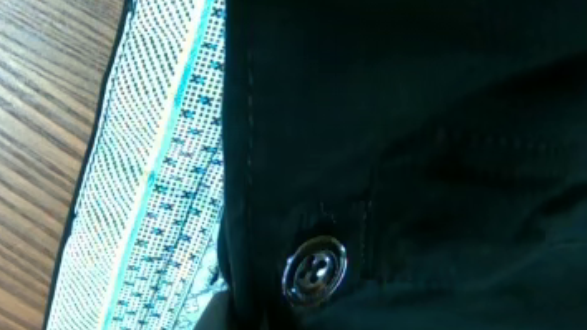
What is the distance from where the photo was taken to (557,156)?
6.29 inches

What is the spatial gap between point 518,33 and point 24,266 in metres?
0.169

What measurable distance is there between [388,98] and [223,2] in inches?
1.96

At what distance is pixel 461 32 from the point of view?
5.44 inches

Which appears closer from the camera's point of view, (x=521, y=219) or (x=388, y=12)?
(x=388, y=12)

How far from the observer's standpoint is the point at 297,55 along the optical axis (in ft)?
0.429

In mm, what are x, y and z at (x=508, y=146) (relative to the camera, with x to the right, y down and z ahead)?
(60, -5, 157)

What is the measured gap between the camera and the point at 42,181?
0.164m

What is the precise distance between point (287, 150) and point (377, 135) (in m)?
0.025

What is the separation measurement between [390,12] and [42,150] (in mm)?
108

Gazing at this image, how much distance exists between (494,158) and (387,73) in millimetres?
44

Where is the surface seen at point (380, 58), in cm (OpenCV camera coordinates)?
(2.2, -2.7, 13.6)

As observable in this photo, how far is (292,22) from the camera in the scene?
128 millimetres

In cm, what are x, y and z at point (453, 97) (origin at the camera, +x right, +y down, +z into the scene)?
(4.3, -1.9, 14.7)

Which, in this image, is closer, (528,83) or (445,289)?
(528,83)

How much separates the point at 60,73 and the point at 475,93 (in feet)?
0.378

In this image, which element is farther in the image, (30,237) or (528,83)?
(30,237)

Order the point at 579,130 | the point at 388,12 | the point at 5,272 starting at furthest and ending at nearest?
the point at 5,272 > the point at 579,130 > the point at 388,12

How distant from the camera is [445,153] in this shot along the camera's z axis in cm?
15.4

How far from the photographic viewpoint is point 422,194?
15.7 centimetres

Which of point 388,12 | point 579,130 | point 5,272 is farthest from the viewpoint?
point 5,272

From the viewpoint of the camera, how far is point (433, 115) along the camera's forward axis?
0.485 ft

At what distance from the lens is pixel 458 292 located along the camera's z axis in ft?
0.568
